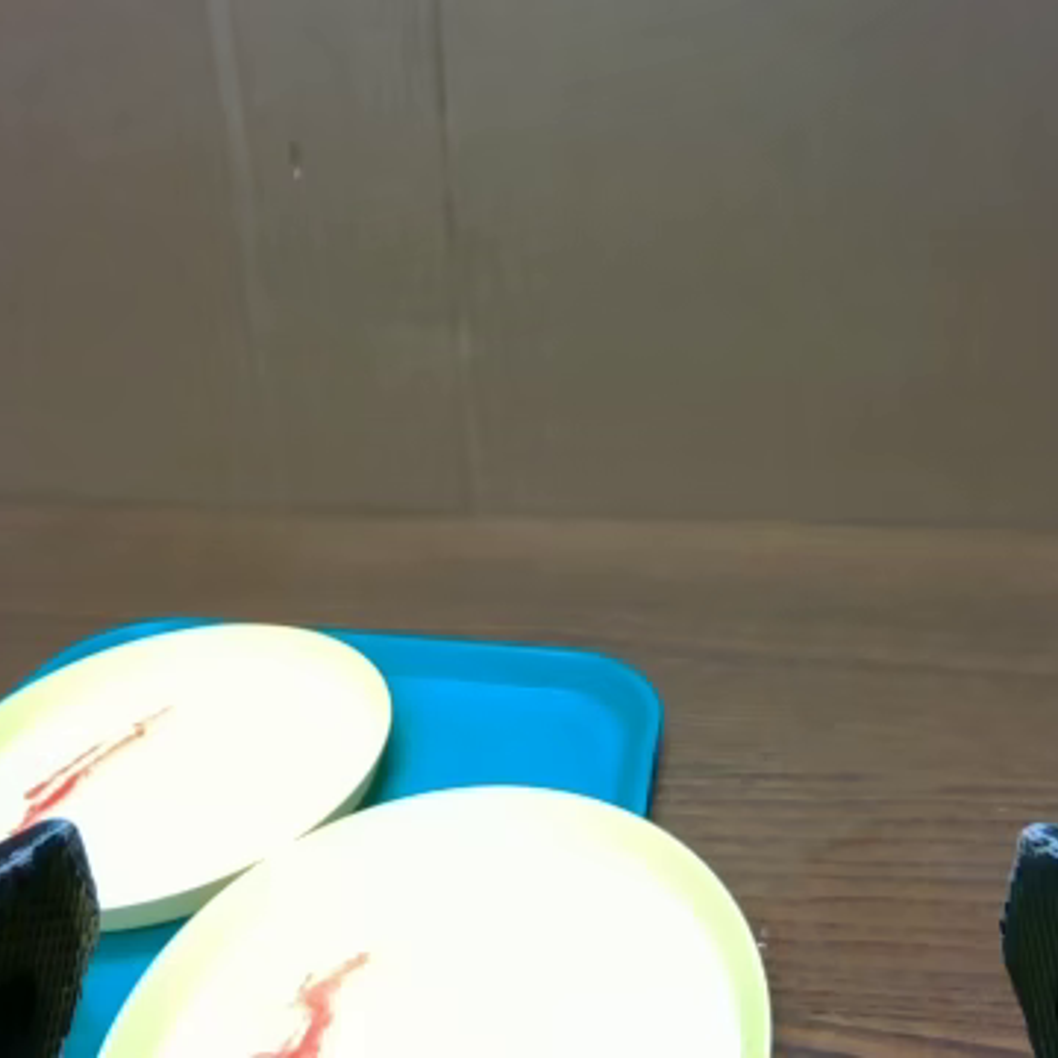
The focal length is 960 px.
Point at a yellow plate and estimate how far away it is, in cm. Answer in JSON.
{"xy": [489, 924], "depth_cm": 31.0}
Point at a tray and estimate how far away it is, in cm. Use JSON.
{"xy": [515, 715], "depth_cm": 42.7}
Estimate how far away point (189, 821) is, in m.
0.376
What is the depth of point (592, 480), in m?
0.625
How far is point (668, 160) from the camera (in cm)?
54.3
